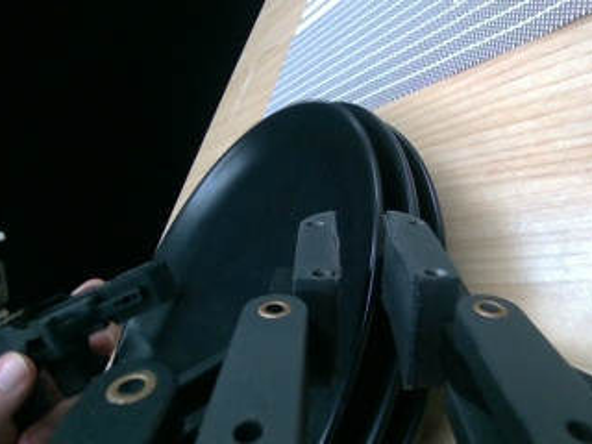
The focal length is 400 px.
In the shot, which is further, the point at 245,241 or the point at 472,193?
the point at 245,241

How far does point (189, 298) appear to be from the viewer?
0.799 feet

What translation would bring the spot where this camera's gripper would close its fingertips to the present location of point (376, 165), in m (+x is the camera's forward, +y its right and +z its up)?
(0.016, 0.008, 0.024)

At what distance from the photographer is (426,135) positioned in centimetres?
18.7

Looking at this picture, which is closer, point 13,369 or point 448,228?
point 448,228

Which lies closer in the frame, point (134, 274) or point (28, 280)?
point (134, 274)

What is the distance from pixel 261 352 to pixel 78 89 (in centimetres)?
120.8

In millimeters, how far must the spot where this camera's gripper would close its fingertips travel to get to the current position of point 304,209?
82

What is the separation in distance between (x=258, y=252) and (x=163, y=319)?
92mm

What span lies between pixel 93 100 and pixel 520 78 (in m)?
1.15

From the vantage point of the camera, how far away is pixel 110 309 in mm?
236

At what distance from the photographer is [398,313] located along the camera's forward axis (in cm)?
8.2

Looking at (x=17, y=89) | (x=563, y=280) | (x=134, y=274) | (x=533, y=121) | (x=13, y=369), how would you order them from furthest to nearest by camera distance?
(x=17, y=89)
(x=134, y=274)
(x=13, y=369)
(x=533, y=121)
(x=563, y=280)

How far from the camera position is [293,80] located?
0.36m

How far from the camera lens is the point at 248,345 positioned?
0.06 meters

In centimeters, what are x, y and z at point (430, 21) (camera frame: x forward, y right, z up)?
(22.4, 7.7, 11.5)

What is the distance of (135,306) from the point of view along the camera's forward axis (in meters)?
0.24

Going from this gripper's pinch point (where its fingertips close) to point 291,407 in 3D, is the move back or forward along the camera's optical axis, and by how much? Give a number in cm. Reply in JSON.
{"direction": "back", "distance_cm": 5.9}

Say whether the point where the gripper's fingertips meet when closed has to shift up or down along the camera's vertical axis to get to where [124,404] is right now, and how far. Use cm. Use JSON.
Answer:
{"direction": "down", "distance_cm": 1.9}

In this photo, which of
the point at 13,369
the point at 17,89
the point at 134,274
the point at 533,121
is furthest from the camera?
the point at 17,89

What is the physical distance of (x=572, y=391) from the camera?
0.05 meters

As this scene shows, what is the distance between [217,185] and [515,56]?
171mm

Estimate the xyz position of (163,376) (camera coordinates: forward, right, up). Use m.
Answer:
(0.062, -0.020, -0.023)

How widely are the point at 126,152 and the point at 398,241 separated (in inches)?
45.98

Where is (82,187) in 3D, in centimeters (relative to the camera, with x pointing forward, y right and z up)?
(108.2, -55.0, 8.9)

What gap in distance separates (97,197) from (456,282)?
116.9 cm

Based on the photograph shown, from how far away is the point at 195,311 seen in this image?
0.770 feet
